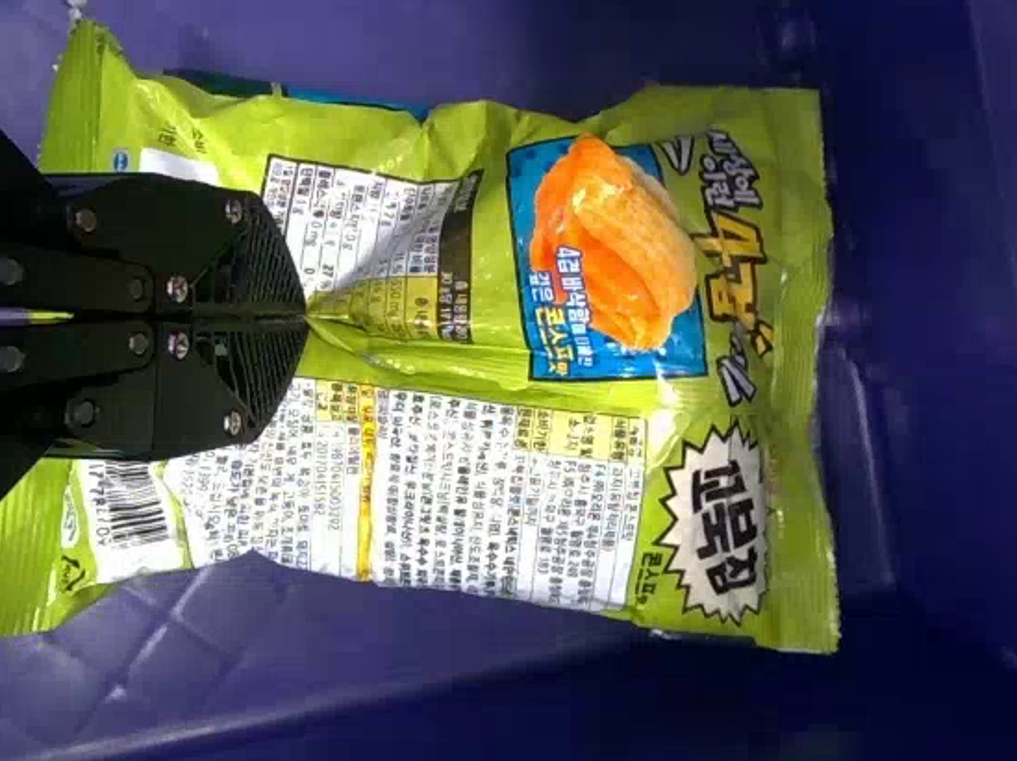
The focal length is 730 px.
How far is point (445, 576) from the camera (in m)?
0.191
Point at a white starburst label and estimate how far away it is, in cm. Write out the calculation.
Pixel: (715, 502)
Endpoints: (713, 430), (713, 615)
Apparent span = 615 - 430 = 185 px
Actual span: about 5.1 cm
Distance from the camera = focal length * actual span / apparent span = 730 * 5.1 / 185 = 20.1 cm
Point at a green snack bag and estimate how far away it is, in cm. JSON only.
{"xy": [547, 404], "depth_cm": 18.5}
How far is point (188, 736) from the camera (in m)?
0.226
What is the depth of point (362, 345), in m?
0.179
